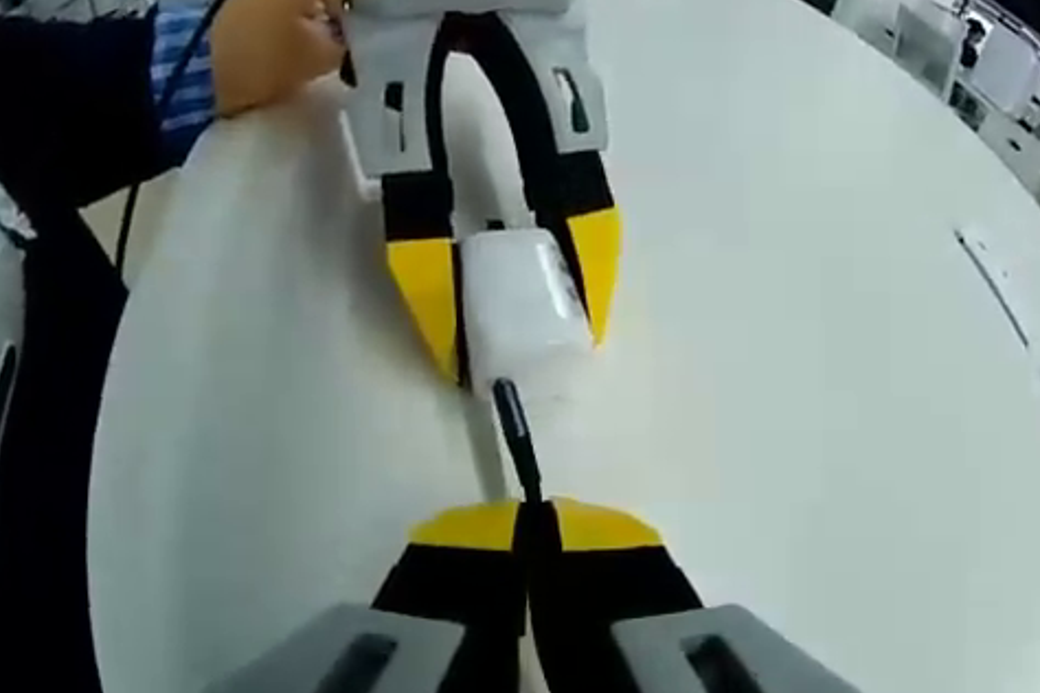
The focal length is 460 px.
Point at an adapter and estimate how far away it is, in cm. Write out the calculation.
Pixel: (527, 303)
Opposite edges: (463, 316), (575, 294)
Size in the image = √((575 − 463)² + (316 − 294)²) = 114 px
True size ≈ 3.5 cm
Depth = focal length × true size / size in the image = 460 × 3.5 / 114 = 14.1 cm
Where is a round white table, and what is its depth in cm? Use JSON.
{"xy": [839, 336], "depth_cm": 18.8}
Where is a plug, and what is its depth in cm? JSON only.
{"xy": [514, 424], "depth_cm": 13.1}
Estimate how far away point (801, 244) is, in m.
0.226
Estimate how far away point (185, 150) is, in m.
0.229
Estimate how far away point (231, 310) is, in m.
0.158
